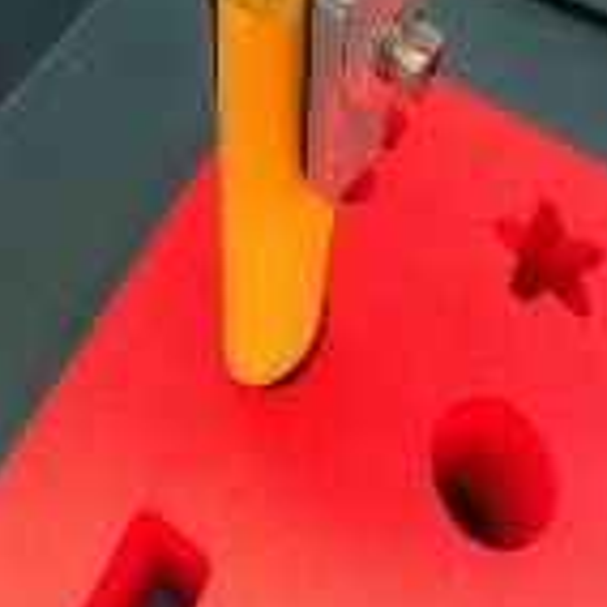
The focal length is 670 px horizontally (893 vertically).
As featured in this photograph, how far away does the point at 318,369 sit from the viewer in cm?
20.3

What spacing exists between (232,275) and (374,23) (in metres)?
0.07

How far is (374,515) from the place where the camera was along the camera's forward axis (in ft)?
0.61

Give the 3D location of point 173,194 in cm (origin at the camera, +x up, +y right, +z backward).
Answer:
(3.6, -5.7, -28.8)

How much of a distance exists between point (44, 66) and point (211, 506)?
211mm

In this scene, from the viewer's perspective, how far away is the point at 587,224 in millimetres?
238

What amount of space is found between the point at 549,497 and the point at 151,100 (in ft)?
0.71

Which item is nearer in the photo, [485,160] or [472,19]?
[485,160]

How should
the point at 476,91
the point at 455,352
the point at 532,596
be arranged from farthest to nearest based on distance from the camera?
the point at 476,91 → the point at 455,352 → the point at 532,596

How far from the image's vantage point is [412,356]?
20.8 centimetres

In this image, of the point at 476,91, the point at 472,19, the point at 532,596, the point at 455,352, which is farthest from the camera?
the point at 472,19

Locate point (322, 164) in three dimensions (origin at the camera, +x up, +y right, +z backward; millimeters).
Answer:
(21, 4, -131)

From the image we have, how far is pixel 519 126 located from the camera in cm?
25.6

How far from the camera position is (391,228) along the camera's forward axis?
0.23 m

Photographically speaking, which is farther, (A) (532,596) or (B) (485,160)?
(B) (485,160)

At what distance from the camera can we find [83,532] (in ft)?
0.57

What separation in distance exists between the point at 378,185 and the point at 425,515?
89 millimetres

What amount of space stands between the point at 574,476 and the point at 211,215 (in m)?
0.12

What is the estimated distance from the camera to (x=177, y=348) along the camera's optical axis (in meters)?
0.20

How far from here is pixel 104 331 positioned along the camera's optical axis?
0.20 m

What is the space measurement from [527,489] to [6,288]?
7.83 inches

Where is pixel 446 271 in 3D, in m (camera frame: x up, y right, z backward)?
(0.008, 0.047, -0.223)

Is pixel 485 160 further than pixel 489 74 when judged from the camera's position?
No
